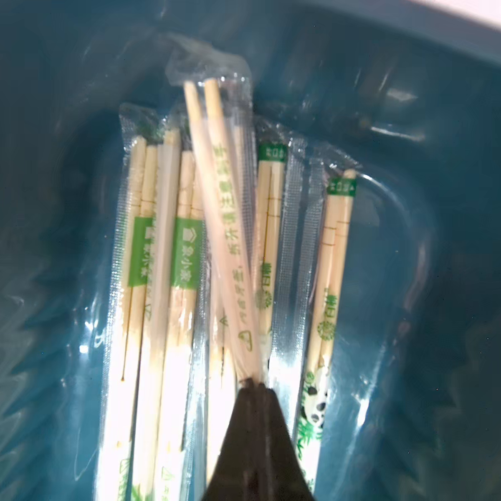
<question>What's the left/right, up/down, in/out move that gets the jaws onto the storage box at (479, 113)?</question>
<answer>The fingertips need to go 0.05 m to the right, 0.08 m up and 0.01 m forward.</answer>
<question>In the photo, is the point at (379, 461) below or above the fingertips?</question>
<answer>In the photo, the point at (379, 461) is below the fingertips.</answer>
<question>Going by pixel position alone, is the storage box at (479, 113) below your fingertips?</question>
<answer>No.</answer>
